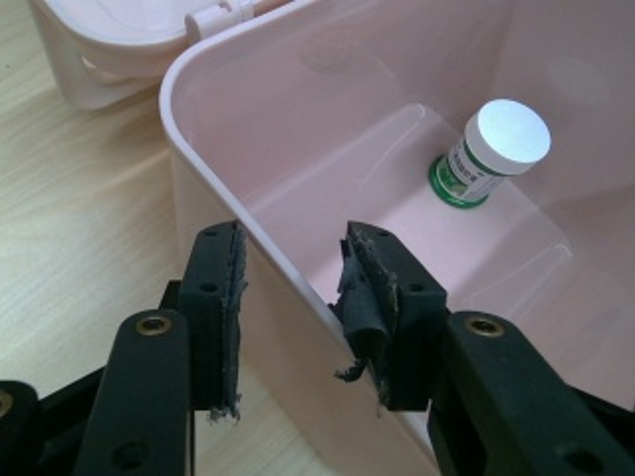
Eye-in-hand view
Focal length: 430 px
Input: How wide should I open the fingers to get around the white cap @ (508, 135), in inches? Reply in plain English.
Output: For the white cap @ (508, 135), the width is 1.5 inches.
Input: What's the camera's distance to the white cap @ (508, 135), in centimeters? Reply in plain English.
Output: The white cap @ (508, 135) is at a depth of 21.9 centimeters.
